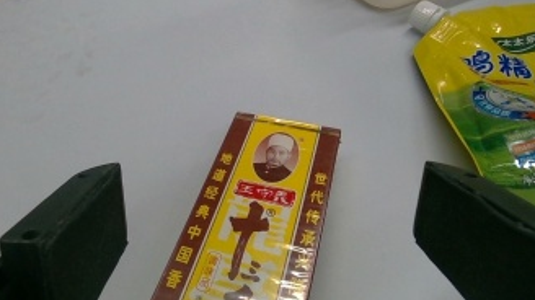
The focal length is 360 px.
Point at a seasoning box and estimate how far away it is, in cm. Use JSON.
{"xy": [230, 297], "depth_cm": 13.6}
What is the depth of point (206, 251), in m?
0.149
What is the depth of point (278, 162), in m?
0.177
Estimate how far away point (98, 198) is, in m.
0.082
